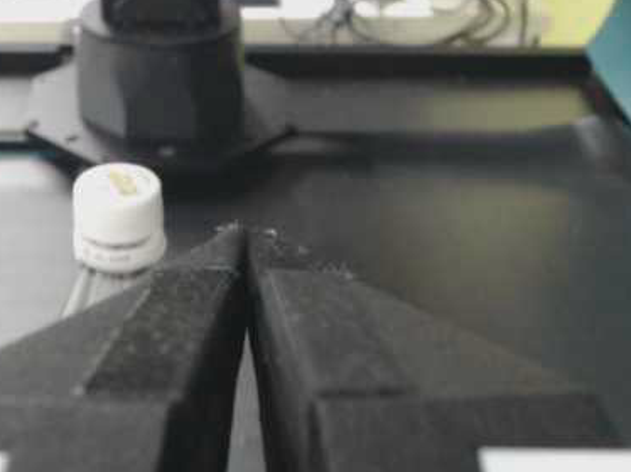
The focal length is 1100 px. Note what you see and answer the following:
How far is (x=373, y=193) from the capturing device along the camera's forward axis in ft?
2.579

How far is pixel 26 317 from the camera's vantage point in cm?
63.4

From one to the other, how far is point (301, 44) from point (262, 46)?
0.118 feet

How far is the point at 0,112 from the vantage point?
83.4cm

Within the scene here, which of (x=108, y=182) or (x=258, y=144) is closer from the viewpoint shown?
(x=108, y=182)

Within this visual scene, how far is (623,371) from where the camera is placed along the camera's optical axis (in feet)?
2.085

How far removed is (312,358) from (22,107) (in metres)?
0.788

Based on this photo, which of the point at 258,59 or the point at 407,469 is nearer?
the point at 407,469

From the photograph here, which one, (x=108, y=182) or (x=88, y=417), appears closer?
(x=88, y=417)

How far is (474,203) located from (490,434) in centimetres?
70.9

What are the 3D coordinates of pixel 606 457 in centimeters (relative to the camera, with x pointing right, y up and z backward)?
(2.1, -1.6, -8.2)

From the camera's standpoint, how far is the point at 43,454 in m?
0.080

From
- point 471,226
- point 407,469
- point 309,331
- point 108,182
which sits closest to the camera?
point 407,469

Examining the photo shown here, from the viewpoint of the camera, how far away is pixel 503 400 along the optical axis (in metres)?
0.089

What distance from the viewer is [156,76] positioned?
72.4cm

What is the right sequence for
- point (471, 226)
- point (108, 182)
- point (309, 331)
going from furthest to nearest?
point (471, 226) > point (108, 182) > point (309, 331)

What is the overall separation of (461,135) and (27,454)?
0.809 metres

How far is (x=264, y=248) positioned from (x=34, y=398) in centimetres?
5.9

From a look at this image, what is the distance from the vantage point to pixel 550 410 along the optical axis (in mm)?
86

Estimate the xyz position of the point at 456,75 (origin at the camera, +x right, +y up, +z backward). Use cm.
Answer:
(12.2, 14.1, -96.5)

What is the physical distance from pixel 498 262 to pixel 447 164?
13.2 centimetres

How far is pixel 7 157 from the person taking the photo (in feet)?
2.606

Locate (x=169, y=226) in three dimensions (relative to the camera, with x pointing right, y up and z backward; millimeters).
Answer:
(-97, 6, -727)
